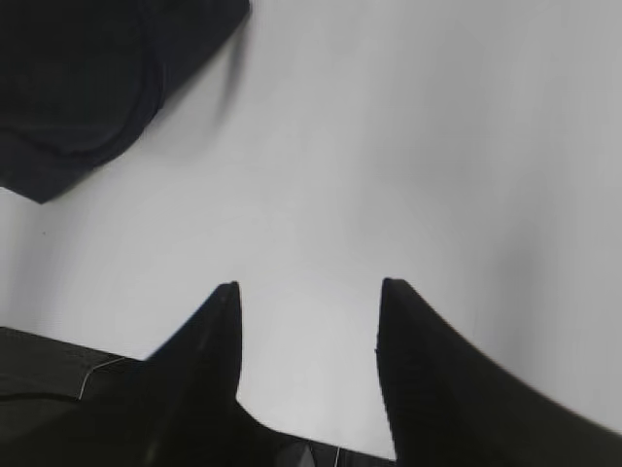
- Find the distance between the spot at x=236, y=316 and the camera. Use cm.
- about 11.1 centimeters
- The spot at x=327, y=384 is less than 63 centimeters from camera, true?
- yes
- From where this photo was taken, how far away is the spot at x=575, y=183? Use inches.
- about 13.4 inches
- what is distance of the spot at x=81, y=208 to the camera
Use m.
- about 0.392 meters
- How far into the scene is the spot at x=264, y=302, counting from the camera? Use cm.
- about 35.9 centimeters
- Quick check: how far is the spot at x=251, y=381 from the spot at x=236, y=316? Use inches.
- about 10.3 inches
